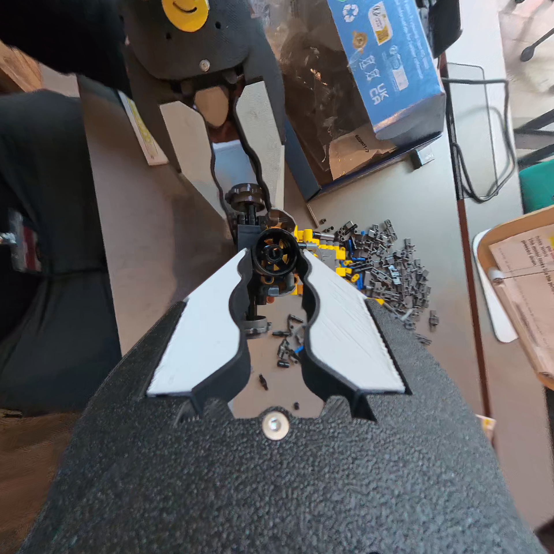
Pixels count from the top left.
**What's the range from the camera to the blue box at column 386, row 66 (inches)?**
approx. 7.2 in

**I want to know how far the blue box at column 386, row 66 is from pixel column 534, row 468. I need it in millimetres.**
approx. 777 mm

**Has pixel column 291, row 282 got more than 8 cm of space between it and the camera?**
yes

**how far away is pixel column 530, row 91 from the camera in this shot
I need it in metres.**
approx. 1.496 m

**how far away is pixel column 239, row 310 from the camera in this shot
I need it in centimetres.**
approx. 9.9 cm

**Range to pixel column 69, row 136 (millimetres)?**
approx. 354 mm

